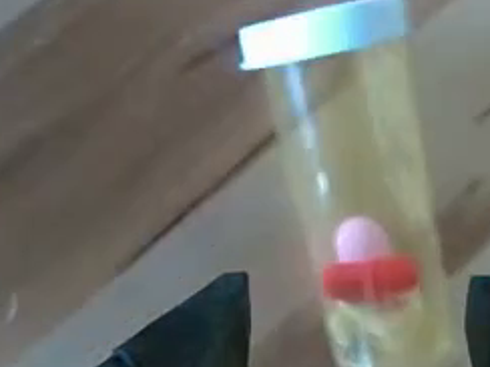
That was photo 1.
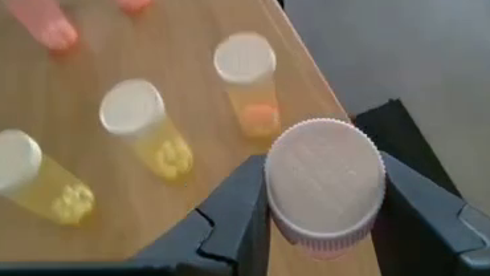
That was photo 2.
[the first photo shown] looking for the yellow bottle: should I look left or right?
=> Right
